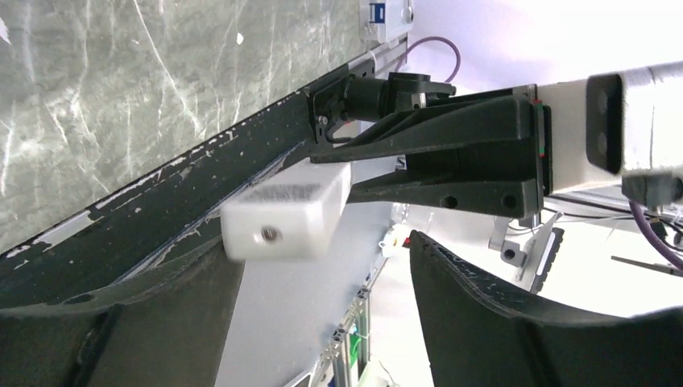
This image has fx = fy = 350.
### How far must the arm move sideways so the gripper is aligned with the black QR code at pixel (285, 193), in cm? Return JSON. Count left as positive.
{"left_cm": 1.4}

